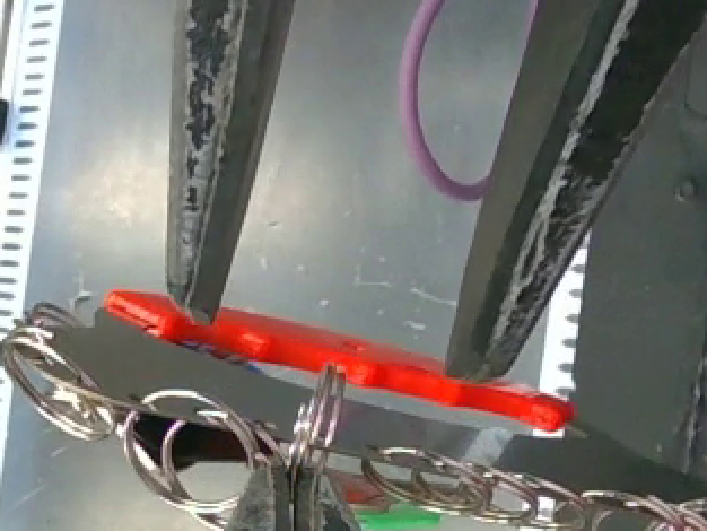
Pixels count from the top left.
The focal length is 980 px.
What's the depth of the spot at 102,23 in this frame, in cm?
60.8 centimetres
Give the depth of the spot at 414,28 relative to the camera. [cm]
49.4 centimetres
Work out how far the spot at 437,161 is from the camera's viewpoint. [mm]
482 millimetres
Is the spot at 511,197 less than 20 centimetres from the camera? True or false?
true
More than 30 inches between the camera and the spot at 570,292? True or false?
false
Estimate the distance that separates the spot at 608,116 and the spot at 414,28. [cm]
41.6 centimetres
